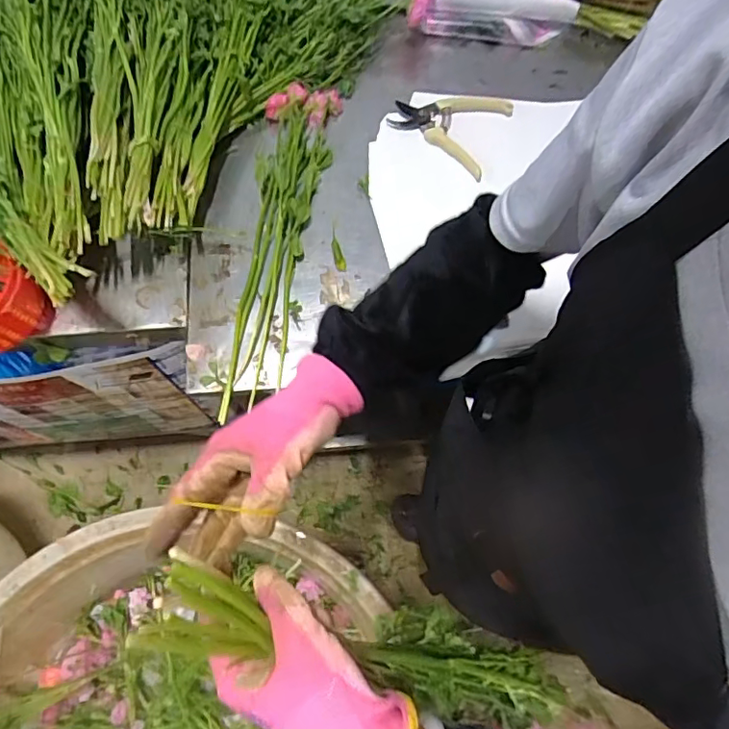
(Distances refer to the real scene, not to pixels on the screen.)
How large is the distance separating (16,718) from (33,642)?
4.17 inches

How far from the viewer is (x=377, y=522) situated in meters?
1.387

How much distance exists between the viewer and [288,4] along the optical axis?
2.661ft

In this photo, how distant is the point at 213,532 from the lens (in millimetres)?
386

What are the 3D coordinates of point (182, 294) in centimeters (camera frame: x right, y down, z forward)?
(-24.0, -9.2, 72.4)

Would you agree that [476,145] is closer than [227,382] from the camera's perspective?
No

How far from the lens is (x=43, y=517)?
4.557 ft

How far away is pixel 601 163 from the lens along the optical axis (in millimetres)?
291

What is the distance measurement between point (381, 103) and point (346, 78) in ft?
0.228

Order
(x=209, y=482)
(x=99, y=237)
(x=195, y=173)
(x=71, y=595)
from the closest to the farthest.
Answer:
(x=209, y=482) → (x=99, y=237) → (x=195, y=173) → (x=71, y=595)

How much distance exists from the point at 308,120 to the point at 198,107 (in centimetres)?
15.4

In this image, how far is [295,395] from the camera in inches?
14.78

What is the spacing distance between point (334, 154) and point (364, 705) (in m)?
0.701

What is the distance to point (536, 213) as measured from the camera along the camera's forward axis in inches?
13.77

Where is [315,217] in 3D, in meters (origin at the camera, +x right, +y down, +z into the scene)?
(-0.066, -0.199, 0.747)

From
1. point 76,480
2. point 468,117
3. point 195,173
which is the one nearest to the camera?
point 195,173

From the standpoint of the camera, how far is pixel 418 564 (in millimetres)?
1337

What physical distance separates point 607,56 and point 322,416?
83.9 cm

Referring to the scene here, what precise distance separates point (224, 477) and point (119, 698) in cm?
82.8

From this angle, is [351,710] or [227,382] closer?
[351,710]

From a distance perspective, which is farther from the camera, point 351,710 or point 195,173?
point 195,173

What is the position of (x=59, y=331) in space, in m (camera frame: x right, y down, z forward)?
(-0.391, -0.043, 0.705)

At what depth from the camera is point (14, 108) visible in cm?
69.9
